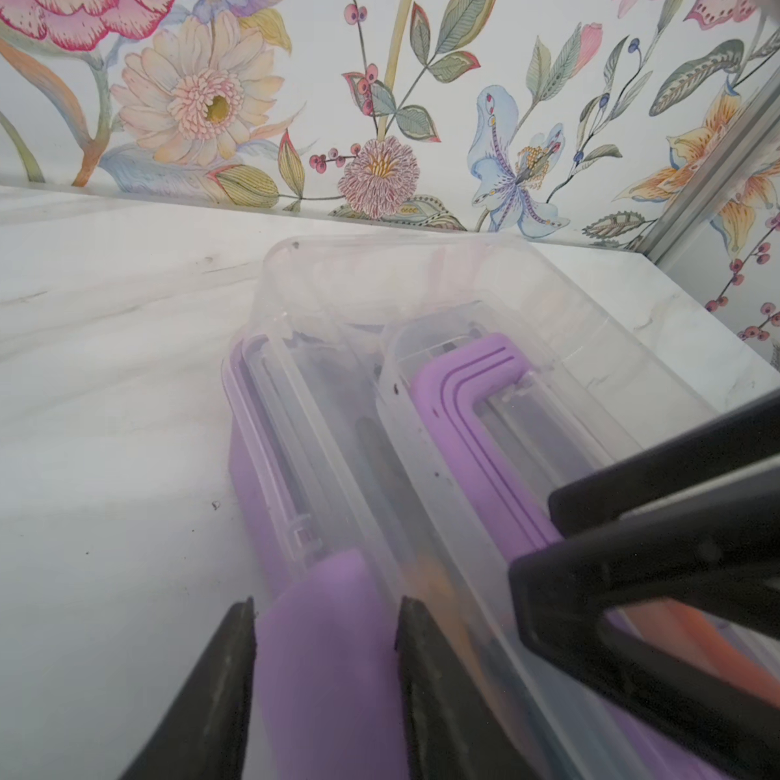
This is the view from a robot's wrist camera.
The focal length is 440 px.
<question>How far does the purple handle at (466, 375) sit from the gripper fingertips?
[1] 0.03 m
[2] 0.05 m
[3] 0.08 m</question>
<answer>3</answer>
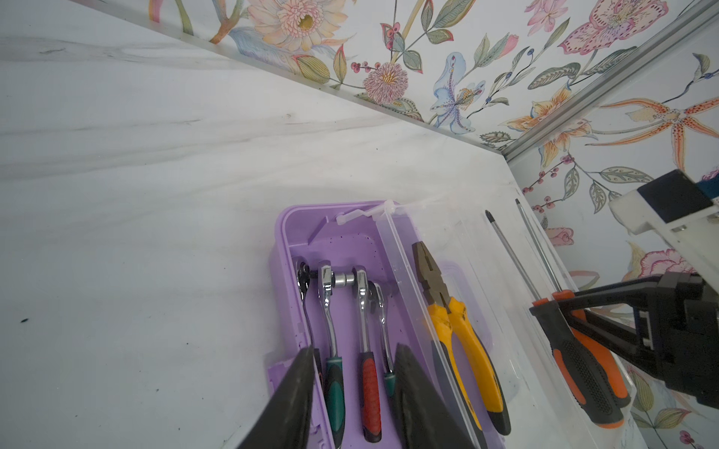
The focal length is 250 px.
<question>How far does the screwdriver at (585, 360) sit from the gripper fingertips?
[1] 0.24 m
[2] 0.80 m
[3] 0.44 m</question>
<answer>1</answer>
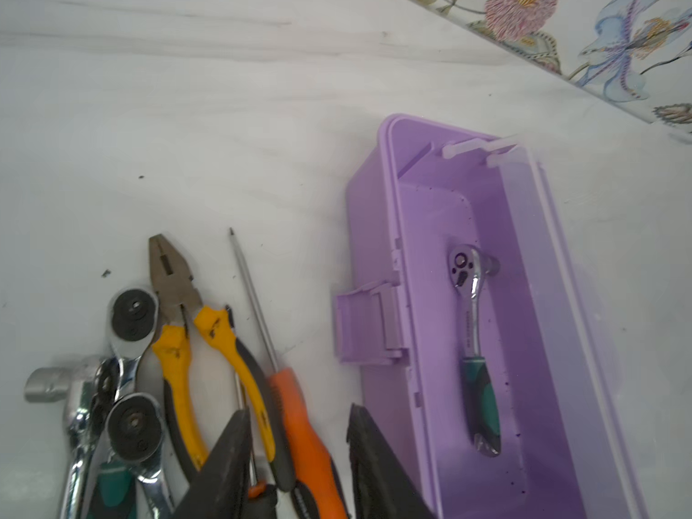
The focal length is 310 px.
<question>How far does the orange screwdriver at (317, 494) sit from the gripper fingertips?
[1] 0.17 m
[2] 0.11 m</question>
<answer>2</answer>
